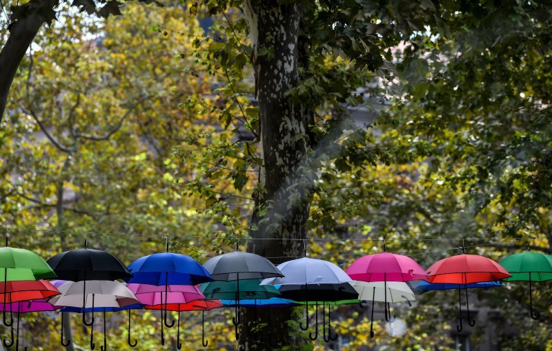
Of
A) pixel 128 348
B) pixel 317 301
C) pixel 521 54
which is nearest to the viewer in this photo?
pixel 317 301

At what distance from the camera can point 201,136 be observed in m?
21.4

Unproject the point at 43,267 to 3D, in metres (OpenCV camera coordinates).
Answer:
(-1.94, 0.76, 12.87)

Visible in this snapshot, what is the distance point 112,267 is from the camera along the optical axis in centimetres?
1355

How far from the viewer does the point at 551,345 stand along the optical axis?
25922 millimetres

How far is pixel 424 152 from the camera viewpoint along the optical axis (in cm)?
2456

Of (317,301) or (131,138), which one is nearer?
(317,301)

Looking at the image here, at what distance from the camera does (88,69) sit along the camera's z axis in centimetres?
3697

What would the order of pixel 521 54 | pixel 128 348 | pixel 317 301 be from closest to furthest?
pixel 317 301, pixel 521 54, pixel 128 348

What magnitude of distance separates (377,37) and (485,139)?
32.6ft

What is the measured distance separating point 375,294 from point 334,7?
3.32 metres

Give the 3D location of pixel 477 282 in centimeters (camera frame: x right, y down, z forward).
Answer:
(207, 110, 1585)

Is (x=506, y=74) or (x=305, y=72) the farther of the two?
(x=506, y=74)

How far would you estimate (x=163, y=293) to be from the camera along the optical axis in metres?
16.5

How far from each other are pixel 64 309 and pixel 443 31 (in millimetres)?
4900

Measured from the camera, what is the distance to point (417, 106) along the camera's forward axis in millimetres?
25172

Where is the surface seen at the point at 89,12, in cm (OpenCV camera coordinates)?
(-147, -128, 1216)

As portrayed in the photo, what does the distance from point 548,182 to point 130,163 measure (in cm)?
1667

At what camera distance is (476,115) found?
26578 mm

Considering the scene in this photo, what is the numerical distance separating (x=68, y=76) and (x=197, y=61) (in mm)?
16088

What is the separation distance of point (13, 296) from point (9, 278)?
1179 millimetres

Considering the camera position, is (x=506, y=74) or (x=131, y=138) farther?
(x=131, y=138)

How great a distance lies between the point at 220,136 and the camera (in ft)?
69.9
